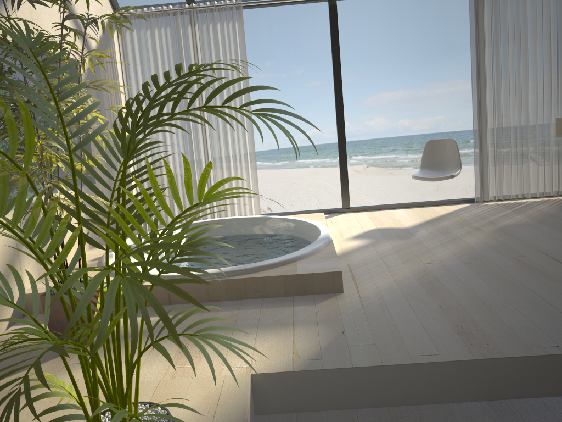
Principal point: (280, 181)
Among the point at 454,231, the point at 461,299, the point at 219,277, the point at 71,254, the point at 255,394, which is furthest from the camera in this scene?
the point at 454,231

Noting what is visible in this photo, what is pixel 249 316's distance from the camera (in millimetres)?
2468

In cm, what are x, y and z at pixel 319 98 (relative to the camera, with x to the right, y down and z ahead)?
(116, -255, 1483)

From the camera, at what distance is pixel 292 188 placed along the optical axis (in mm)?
15166

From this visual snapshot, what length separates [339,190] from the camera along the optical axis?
49.8ft

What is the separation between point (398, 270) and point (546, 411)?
1251mm

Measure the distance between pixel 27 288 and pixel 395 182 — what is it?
517 inches

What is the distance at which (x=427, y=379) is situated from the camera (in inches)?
74.3

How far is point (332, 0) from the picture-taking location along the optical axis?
15.0 ft

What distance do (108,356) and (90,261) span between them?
2389 millimetres

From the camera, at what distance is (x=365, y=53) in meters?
14.5

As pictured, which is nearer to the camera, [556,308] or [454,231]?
[556,308]

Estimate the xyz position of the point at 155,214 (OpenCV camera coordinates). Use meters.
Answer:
(-0.28, 0.07, 1.07)

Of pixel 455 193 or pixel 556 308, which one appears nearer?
pixel 556 308

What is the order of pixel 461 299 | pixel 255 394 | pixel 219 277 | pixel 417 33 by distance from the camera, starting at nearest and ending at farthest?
pixel 255 394, pixel 461 299, pixel 219 277, pixel 417 33

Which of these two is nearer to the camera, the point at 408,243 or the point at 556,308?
the point at 556,308

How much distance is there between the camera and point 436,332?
2126 mm

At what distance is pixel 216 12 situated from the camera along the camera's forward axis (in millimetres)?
4508

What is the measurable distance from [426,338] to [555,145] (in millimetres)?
3355

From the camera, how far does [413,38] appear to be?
14.2 m

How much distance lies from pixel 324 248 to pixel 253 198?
1728 millimetres

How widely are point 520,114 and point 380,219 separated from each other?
1662 mm

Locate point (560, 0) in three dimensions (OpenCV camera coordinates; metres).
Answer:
(2.56, -1.66, 4.45)
